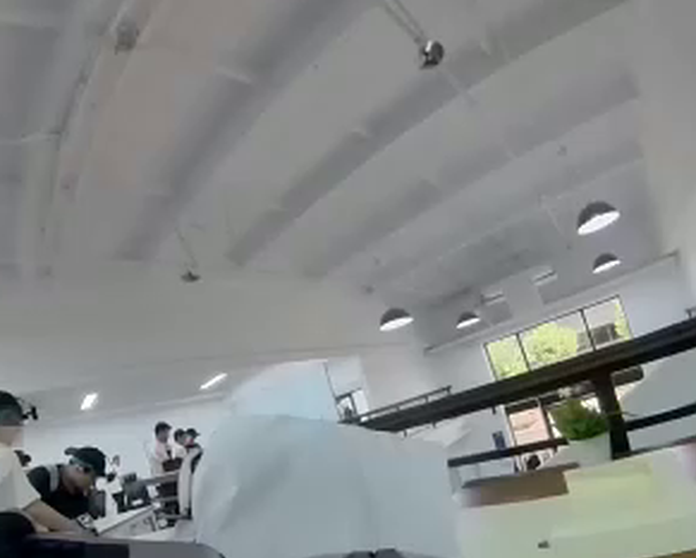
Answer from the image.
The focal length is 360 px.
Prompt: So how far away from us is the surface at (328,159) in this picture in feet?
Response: 13.2 ft.

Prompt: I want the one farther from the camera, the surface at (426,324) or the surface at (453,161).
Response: The surface at (426,324).

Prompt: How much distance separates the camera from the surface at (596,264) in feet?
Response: 18.1 ft.

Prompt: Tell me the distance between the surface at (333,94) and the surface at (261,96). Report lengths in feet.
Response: 2.1 ft.

